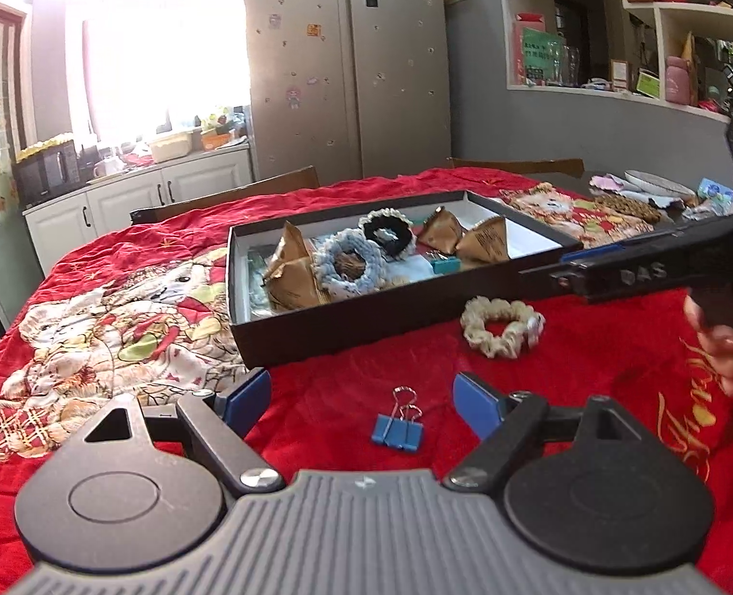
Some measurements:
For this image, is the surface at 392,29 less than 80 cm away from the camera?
No
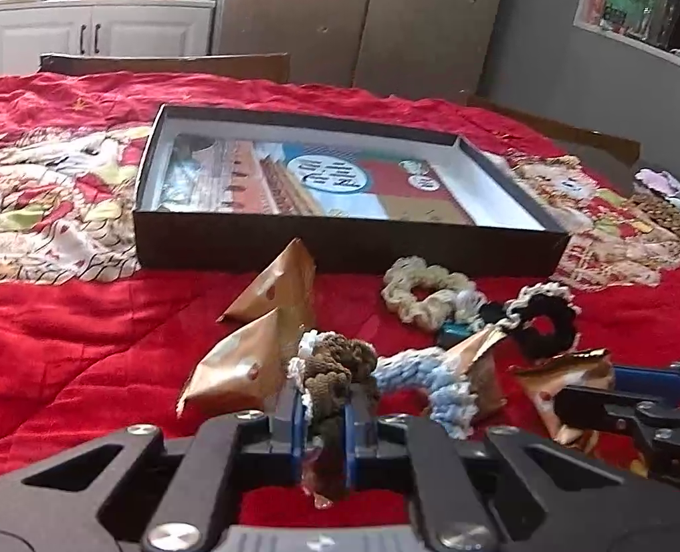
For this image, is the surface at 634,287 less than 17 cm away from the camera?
No
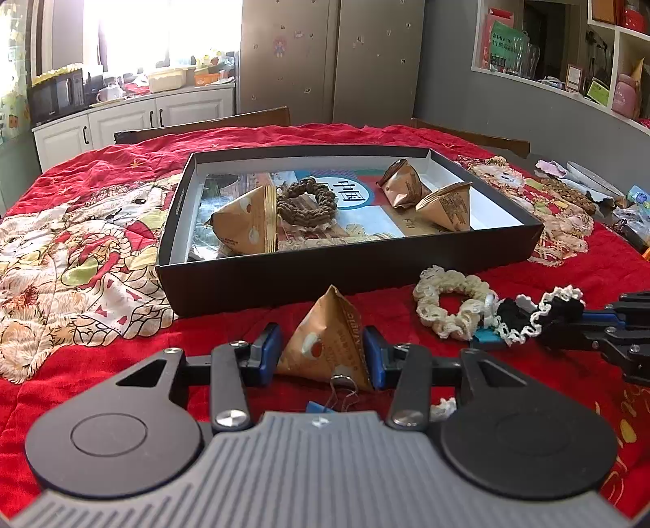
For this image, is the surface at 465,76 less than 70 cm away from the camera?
No
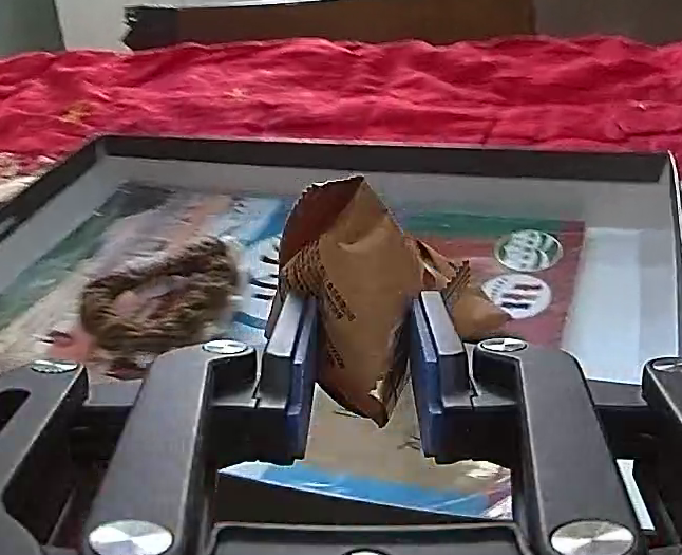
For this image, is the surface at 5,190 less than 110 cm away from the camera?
Yes
